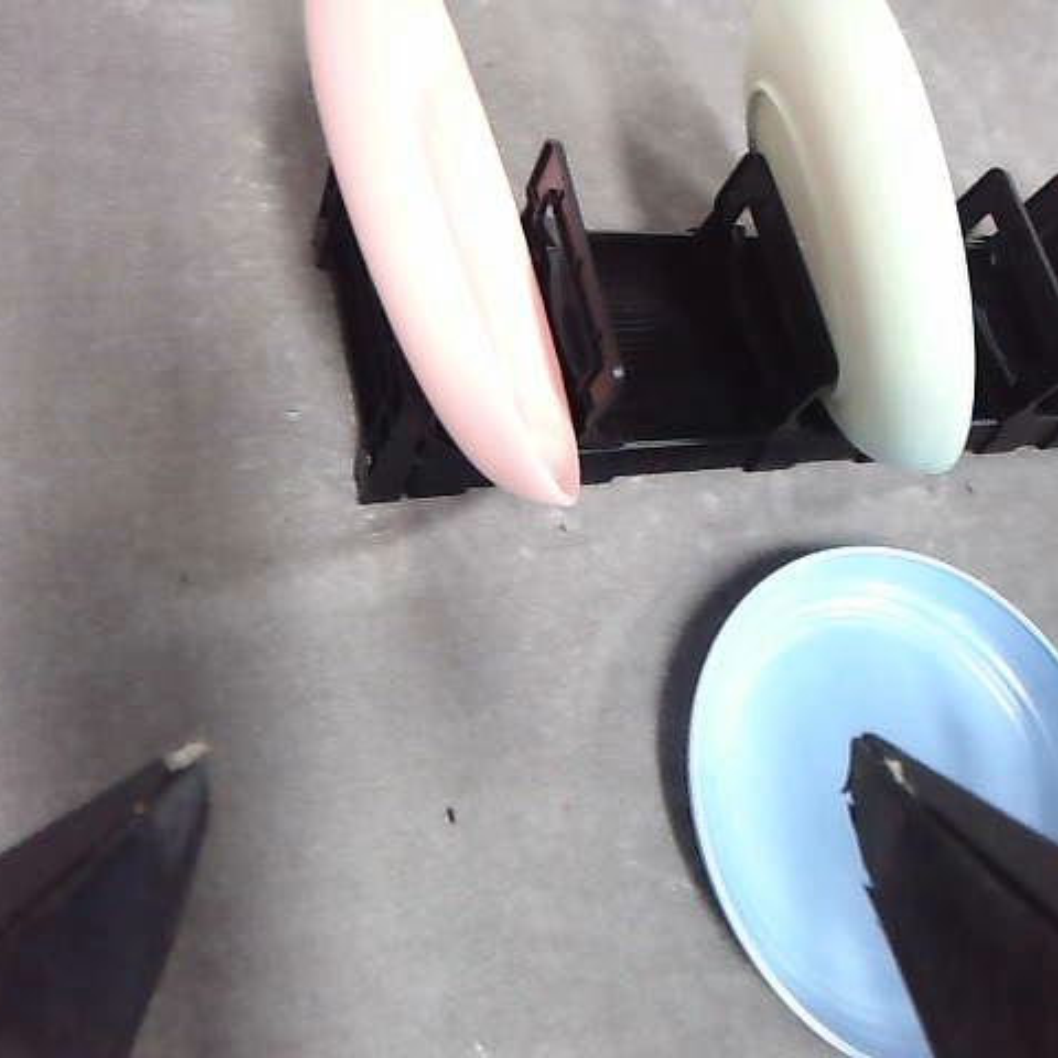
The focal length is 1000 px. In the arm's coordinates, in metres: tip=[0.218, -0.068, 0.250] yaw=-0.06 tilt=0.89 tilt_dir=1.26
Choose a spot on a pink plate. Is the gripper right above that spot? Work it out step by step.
Pink plate: at (437, 245)
Where the gripper would land: (321, 954)
Error right in the picture ≈ -0.005 m, after correcting for the viewing angle (in raw pixels, the point is right of the landing spot)
Error up in the picture ≈ 0.145 m
Picture right, in the arm's axes = (cos(yaw), sin(yaw)) = (cos(-0.06), sin(-0.06)) = (0.998, -0.060)
Picture up, in the arm's axes = (-sin(yaw), cos(yaw)) = (0.060, 0.998)
Move = error right × picture right + error up × picture up = -0.005 × (0.998, -0.060) + 0.145 × (0.060, 0.998) = (0.004, 0.145) m
Target = tip + move = (0.218, -0.068) + (0.004, 0.145) = (0.222, 0.077) m
Distance to move = √(0.004² + 0.145²) = 0.145 m
Lined up (within 0.02 m)? 0.145 ≥ 0.02, so no
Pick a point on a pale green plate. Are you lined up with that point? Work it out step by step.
Pale green plate: at (867, 221)
Where the gripper would land: (321, 954)
Error right in the picture ≈ 0.128 m
Error up in the picture ≈ 0.196 m
Picture right, in the arm's axes = (cos(yaw), sin(yaw)) = (cos(-0.06), sin(-0.06)) = (0.998, -0.060)
Picture up, in the arm's axes = (-sin(yaw), cos(yaw)) = (0.060, 0.998)
Move = error right × picture right + error up × picture up = 0.128 × (0.998, -0.060) + 0.196 × (0.060, 0.998) = (0.140, 0.188) m
Target = tip + move = (0.218, -0.068) + (0.140, 0.188) = (0.358, 0.120) m
Distance to move = √(0.140² + 0.188²) = 0.234 m
Lined up (within 0.02 m)? 0.234 ≥ 0.02, so no
